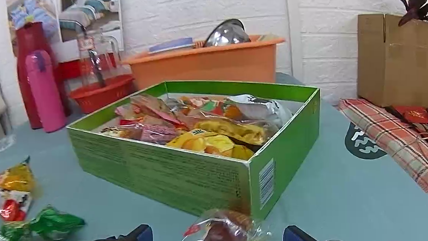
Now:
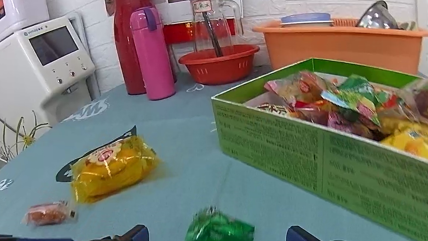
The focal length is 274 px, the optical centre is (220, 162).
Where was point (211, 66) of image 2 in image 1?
[94, 98]
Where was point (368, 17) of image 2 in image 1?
[216, 36]
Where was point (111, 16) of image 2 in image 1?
[16, 57]
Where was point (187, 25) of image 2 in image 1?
[79, 61]
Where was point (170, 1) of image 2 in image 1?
[64, 40]
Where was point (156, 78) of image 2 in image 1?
[48, 113]
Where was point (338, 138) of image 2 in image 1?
[130, 145]
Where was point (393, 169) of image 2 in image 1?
[166, 162]
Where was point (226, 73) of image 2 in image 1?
[106, 102]
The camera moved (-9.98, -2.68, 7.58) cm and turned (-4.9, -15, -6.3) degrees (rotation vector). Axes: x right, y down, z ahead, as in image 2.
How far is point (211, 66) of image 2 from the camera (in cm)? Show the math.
Match in image 1: (94, 98)
Lens distortion: too large to triangulate
Depth by eye ≈ 53.4 cm
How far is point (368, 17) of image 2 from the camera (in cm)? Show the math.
Match in image 1: (216, 36)
Lens distortion: too large to triangulate
Depth by eye ≈ 33.9 cm
